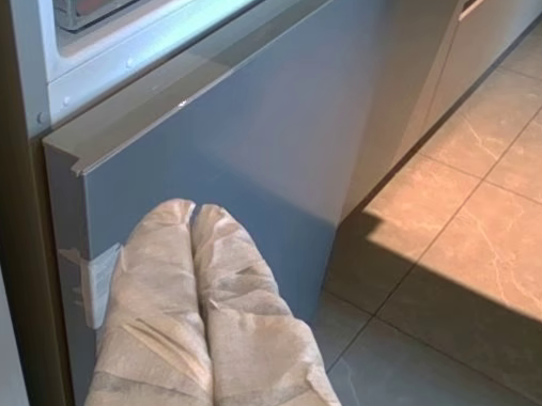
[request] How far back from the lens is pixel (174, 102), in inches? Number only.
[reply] 24.7
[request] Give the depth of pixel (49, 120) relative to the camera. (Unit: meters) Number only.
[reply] 0.569
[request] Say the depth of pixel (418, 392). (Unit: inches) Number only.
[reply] 55.9
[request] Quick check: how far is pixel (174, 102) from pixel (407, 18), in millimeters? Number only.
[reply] 807
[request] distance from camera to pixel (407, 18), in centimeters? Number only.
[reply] 133.5
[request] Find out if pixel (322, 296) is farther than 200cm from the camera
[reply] No
